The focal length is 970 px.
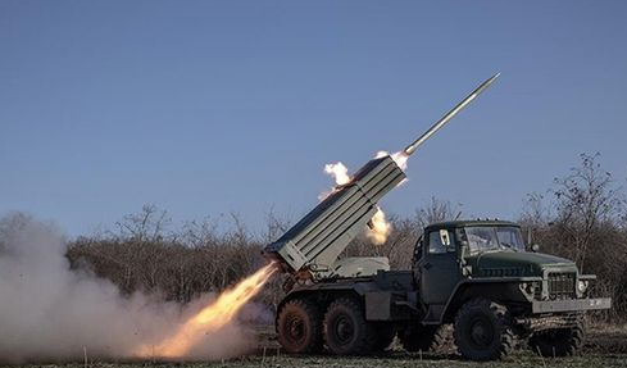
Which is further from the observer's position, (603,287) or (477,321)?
(603,287)

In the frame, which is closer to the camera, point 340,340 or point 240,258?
point 340,340

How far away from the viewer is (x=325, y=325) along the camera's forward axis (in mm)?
20683

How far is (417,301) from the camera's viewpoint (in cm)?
1971

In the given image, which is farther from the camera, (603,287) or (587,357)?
(603,287)

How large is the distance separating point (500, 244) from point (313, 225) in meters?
3.89

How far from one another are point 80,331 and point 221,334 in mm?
3162

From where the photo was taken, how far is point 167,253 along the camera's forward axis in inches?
1407

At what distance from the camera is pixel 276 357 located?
781 inches

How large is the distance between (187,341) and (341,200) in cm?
471

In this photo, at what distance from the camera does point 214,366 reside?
1747 centimetres

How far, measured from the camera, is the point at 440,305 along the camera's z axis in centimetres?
1916

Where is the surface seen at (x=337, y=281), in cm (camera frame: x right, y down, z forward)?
(53, 212, 2114)

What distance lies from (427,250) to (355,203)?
1994mm

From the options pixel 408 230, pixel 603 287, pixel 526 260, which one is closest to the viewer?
pixel 526 260

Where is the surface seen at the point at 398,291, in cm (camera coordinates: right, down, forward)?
(173, 221, 1992)

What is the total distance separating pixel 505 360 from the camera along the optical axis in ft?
57.2

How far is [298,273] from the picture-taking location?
21.1 metres

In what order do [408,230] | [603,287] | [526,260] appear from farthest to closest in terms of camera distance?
[408,230]
[603,287]
[526,260]

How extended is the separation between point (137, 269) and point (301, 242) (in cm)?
1558

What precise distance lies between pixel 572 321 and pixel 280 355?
6138mm

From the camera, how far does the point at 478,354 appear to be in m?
17.8

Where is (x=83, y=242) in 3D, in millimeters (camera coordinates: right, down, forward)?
(-9151, 2354, 38949)
